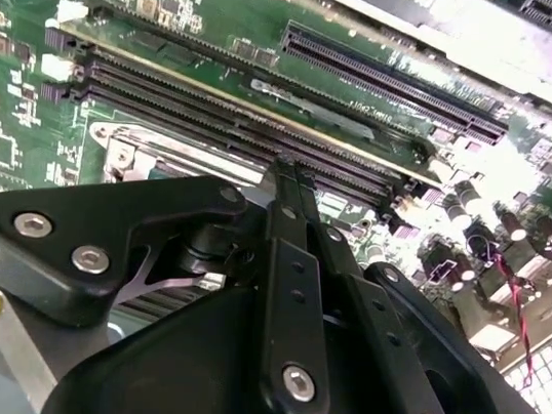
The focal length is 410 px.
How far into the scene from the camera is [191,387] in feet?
0.199

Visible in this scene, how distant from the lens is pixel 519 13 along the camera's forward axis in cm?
7.9

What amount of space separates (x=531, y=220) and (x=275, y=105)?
5.21 inches

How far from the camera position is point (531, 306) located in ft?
0.629

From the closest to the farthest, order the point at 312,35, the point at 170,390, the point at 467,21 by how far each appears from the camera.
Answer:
the point at 170,390 → the point at 467,21 → the point at 312,35

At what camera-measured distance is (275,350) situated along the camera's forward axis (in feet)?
0.214

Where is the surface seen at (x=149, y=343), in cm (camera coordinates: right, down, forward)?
(-2.0, 2.2, 6.4)

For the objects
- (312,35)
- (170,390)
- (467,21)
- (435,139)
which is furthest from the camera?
(435,139)

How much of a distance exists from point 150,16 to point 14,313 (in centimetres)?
11.6

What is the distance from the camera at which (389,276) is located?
118 mm

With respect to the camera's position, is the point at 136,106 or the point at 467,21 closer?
the point at 467,21

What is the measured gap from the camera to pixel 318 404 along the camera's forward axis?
60 millimetres

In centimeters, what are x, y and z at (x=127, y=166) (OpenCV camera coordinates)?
(-6.5, -1.8, 17.6)

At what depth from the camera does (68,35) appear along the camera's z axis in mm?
134

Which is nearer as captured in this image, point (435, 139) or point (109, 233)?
point (109, 233)

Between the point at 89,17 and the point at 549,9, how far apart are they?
5.85 inches

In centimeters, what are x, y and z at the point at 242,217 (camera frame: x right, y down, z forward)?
(-0.9, 0.3, 11.2)

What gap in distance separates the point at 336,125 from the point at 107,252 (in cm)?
9.5

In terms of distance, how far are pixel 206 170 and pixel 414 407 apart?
13.3 centimetres

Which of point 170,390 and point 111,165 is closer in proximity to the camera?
point 170,390

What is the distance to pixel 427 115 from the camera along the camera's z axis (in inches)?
6.00

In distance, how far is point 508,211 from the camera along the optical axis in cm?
18.6
